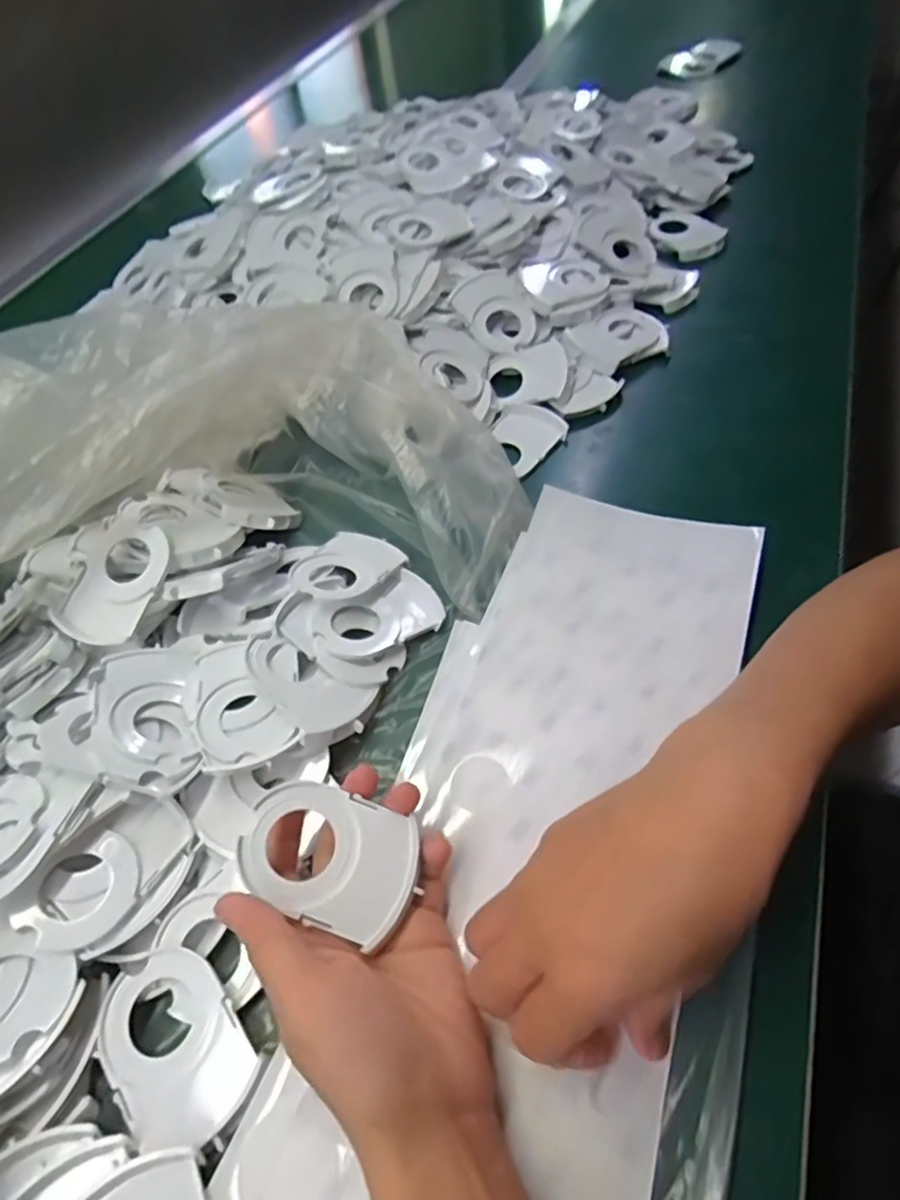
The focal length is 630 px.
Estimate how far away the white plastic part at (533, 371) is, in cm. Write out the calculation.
Opposite edges: (489, 381), (567, 356)
Real span ≈ 6.5 cm
Apparent span = √((567 − 489)² + (381 − 356)²) = 82 px
Distance from the camera = focal length × real span ÷ apparent span = 630 × 6.5 ÷ 82 = 49.9 cm
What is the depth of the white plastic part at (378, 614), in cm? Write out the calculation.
Opposite edges: (315, 641), (435, 594)
Real span ≈ 8.0 cm
Apparent span = √((435 − 315)² + (641 − 594)²) = 129 px
Distance from the camera = focal length × real span ÷ apparent span = 630 × 8.0 ÷ 129 = 39.1 cm
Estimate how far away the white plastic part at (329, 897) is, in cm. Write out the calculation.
Opposite edges: (252, 820), (413, 896)
Real span ≈ 7.8 cm
Apparent span = √((413 − 252)² + (896 − 820)²) = 178 px
Distance from the camera = focal length × real span ÷ apparent span = 630 × 7.8 ÷ 178 = 27.6 cm
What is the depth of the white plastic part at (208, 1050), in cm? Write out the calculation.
Opposite edges: (123, 974), (207, 1142)
Real span ≈ 8.1 cm
Apparent span = √((207 − 123)² + (1142 − 974)²) = 188 px
Distance from the camera = focal length × real span ÷ apparent span = 630 × 8.1 ÷ 188 = 27.1 cm
